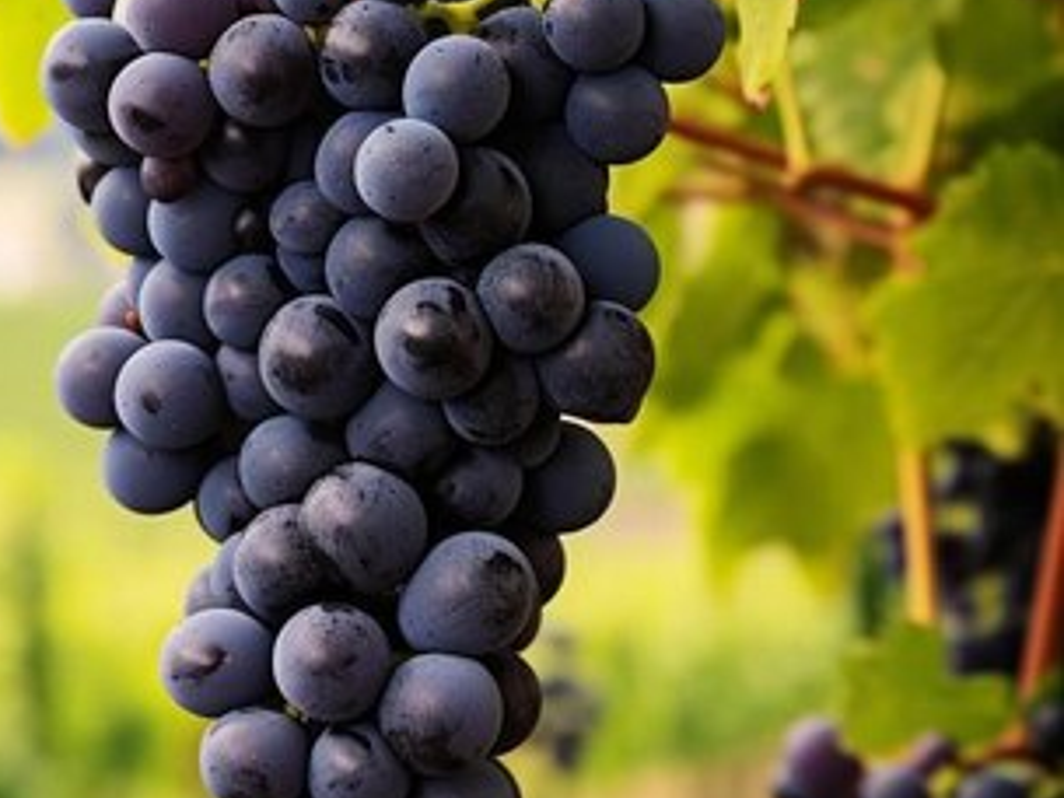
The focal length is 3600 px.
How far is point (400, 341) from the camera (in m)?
0.467
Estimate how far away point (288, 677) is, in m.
0.470
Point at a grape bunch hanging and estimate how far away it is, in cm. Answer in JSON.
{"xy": [369, 393], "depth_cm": 47.9}
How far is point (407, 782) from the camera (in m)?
0.471
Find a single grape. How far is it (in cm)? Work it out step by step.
Position in the image: (365, 526)
Opposite edges: (330, 470), (400, 582)
Size in the image = √((400 - 330)² + (582 - 470)²) = 132 px
Actual size ≈ 1.7 cm
Depth = focal length · actual size / size in the image = 3600 · 1.7 / 132 = 46.4 cm
